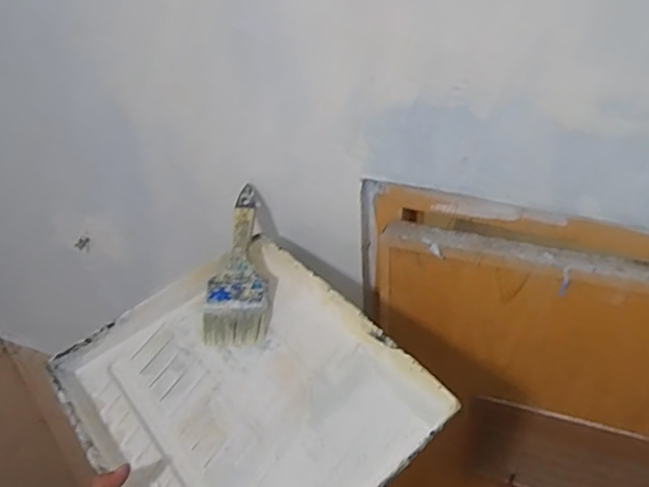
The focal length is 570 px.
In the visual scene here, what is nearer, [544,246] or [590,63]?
[590,63]

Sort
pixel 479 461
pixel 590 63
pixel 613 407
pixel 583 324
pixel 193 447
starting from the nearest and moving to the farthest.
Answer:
pixel 590 63
pixel 193 447
pixel 583 324
pixel 613 407
pixel 479 461

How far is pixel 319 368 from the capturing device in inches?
24.37

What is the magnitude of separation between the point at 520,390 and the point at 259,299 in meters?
0.365

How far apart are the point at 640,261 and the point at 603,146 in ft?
0.514

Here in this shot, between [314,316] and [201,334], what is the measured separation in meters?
0.132

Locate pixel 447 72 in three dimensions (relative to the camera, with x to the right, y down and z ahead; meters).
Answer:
(0.123, -0.169, 0.565)

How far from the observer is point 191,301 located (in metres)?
0.690

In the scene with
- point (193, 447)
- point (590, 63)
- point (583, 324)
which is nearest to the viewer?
point (590, 63)

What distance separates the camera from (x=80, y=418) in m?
0.569

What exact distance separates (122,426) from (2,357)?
0.906m

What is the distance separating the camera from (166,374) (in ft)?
2.067

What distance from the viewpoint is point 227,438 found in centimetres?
57.4

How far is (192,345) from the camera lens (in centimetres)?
65.2

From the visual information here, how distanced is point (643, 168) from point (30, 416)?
1405 mm

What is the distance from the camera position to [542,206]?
59.8cm

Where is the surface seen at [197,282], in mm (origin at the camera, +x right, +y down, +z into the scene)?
(-155, 48, 698)

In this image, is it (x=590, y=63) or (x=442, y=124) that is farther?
(x=442, y=124)

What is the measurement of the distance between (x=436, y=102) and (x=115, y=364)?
0.453 m

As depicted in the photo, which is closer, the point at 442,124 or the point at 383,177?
the point at 442,124

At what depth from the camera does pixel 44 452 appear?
1393mm

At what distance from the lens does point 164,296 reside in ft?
2.241

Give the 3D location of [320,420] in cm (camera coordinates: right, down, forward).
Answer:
(-0.4, 18.3, 58.3)
